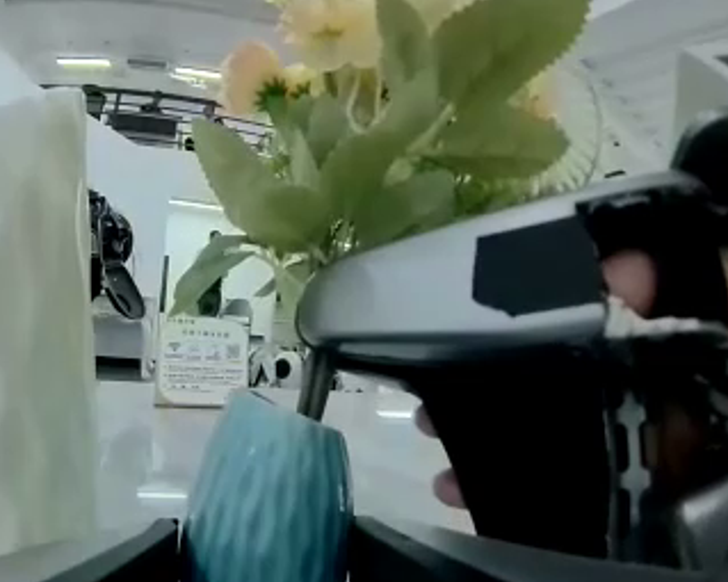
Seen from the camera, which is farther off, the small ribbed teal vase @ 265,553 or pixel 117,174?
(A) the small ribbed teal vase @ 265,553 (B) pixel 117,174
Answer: (B)
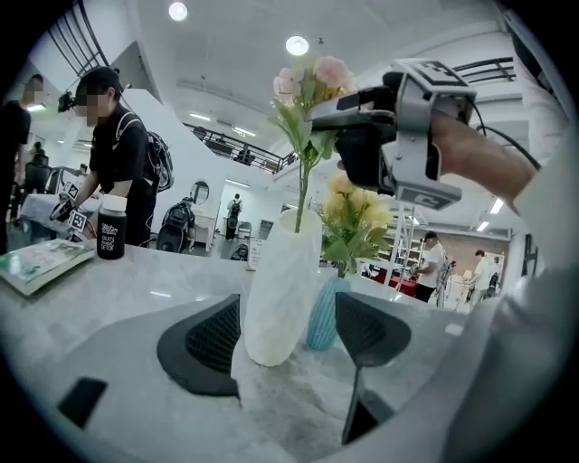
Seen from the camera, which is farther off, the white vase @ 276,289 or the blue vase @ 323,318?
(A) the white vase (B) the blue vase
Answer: (B)
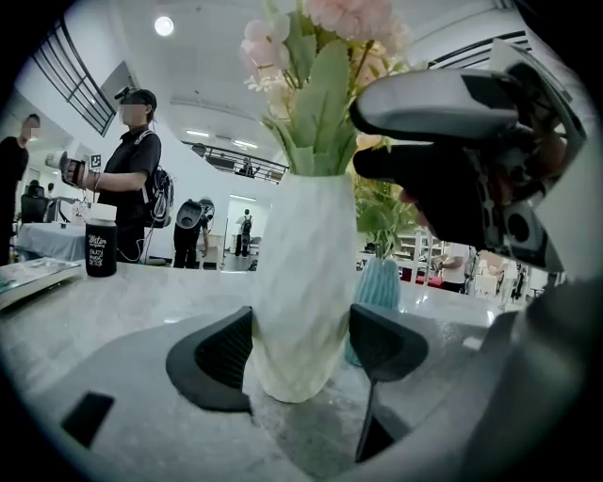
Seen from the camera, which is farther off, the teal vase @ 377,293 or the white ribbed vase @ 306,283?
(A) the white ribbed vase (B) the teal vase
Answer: (B)
